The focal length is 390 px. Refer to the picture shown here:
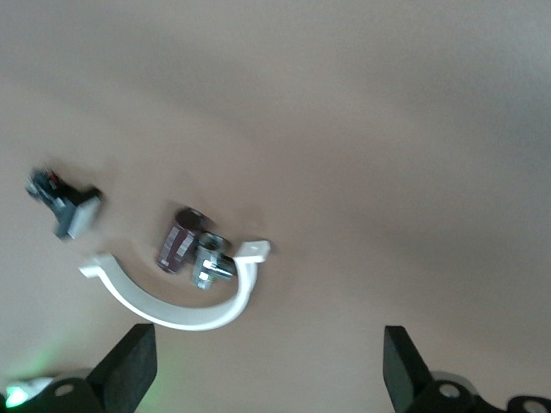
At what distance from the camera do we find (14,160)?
0.374m

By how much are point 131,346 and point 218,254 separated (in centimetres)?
23.6

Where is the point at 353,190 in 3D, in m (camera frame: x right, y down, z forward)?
(0.065, -0.013, 0.318)

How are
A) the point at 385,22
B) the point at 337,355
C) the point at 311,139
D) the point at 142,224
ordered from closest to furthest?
1. the point at 385,22
2. the point at 311,139
3. the point at 142,224
4. the point at 337,355

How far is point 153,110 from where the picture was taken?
318mm

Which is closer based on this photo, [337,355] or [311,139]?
[311,139]

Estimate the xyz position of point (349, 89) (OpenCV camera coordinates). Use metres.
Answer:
(0.054, -0.085, 0.277)

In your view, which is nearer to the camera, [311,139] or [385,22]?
[385,22]

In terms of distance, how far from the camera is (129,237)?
0.396 metres

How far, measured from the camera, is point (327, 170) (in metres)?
0.314

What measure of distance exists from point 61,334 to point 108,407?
456 millimetres

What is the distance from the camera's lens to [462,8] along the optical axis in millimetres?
237

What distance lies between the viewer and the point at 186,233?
34.5cm

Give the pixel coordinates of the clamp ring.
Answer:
[170,306]

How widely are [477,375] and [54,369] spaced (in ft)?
1.767

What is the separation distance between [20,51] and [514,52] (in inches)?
14.50

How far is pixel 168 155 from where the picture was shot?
13.28 inches

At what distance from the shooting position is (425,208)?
12.32 inches
